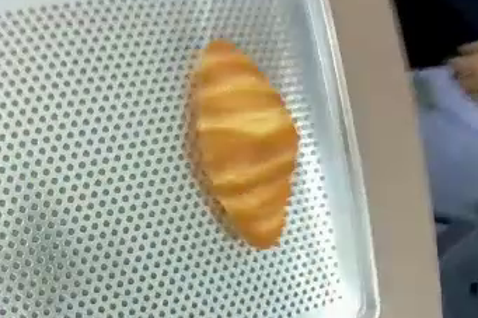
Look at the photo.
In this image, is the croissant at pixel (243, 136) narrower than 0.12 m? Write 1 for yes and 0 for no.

1

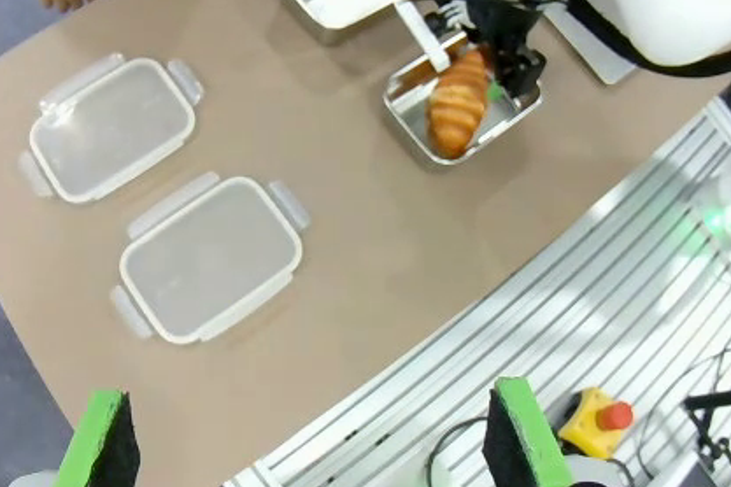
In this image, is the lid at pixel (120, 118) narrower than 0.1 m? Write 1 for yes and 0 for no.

0

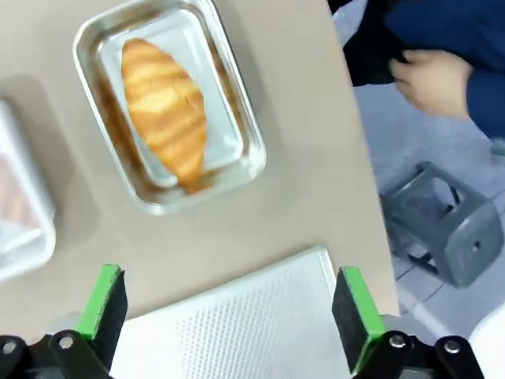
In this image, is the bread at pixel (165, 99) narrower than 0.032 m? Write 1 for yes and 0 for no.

0

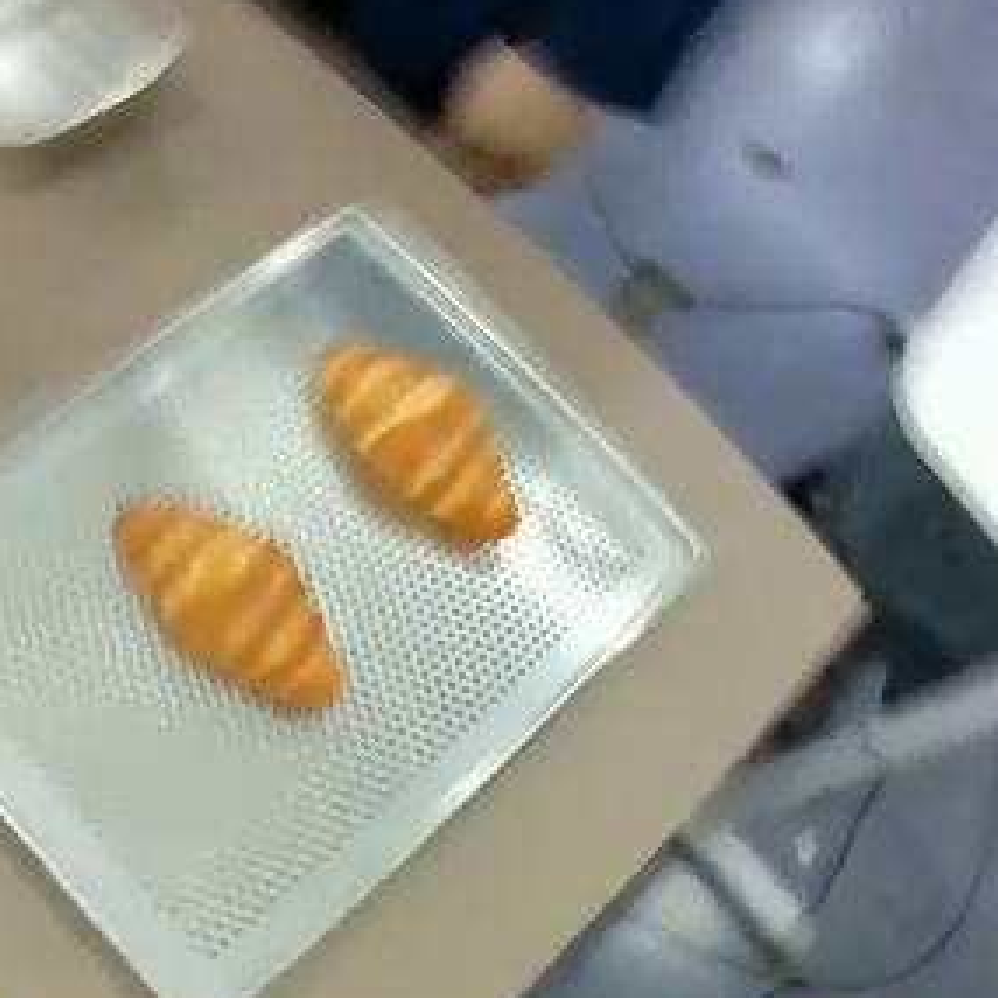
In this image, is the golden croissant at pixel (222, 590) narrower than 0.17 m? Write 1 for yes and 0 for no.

1

